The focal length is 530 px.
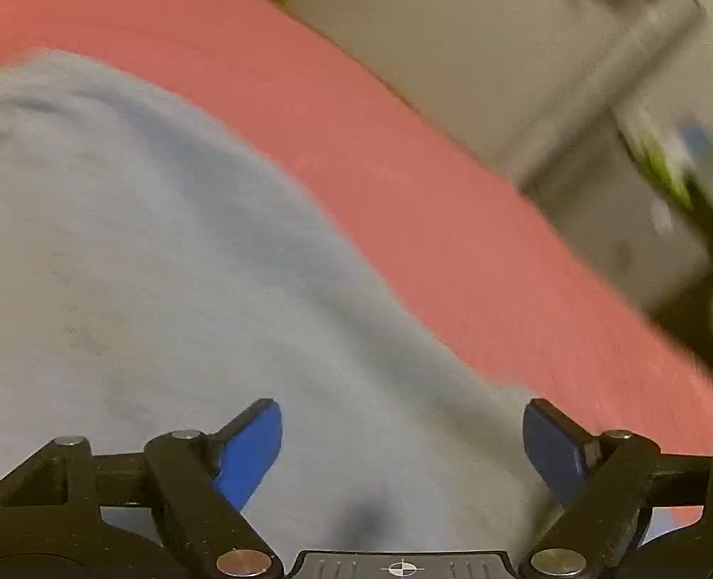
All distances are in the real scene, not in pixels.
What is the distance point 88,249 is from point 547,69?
1813 millimetres

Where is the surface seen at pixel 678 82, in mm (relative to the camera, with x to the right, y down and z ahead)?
(1048, -685, 1437)

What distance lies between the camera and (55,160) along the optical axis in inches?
7.86

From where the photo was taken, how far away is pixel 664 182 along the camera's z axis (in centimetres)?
133.3

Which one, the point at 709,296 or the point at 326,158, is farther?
the point at 709,296

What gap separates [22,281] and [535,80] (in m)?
1.841

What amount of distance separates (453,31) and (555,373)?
164.3 centimetres

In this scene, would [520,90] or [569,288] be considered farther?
[520,90]

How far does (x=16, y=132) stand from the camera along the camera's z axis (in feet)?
0.624

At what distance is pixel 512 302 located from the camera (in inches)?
16.47

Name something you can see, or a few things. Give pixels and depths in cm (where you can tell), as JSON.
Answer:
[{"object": "bedspread", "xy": [326, 93], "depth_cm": 47.6}, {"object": "pants", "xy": [113, 251]}]

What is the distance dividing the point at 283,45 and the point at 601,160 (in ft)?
4.015

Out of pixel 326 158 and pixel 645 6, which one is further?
pixel 645 6

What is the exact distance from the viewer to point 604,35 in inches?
60.38

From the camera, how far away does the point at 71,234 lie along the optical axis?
192 mm

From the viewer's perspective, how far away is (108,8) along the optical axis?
1.184 feet

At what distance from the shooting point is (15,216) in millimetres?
179

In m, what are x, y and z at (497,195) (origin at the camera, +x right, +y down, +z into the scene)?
(0.145, -0.098, 0.539)
